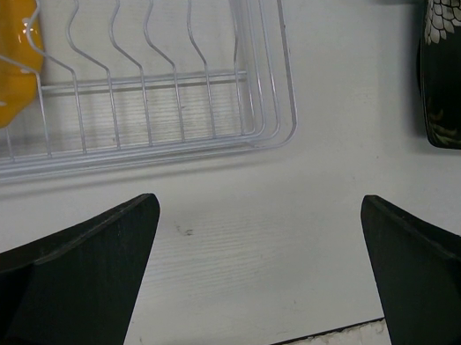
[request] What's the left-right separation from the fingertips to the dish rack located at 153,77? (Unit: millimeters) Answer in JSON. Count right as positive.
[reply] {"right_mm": -117}
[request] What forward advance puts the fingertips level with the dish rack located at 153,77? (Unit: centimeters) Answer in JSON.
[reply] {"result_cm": 20.6}
